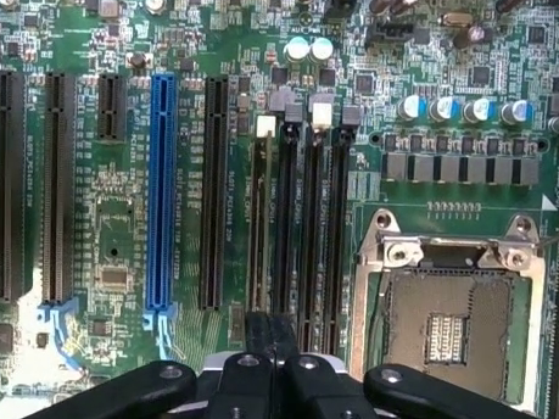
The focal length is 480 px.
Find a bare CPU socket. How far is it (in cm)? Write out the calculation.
Position in the image: (447, 316)
Edges: (355, 298), (541, 313)
Size in pixels = sqrt((541 - 355)^2 + (313 - 298)^2) = 187 px
Physical size ≈ 7.5 cm
Depth = focal length * physical size / size in pixels = 480 * 7.5 / 187 = 19.3 cm
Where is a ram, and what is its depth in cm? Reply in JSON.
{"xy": [257, 219], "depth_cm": 18.8}
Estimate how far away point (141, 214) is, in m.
0.189
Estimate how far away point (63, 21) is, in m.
0.186
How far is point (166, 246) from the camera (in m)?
0.184
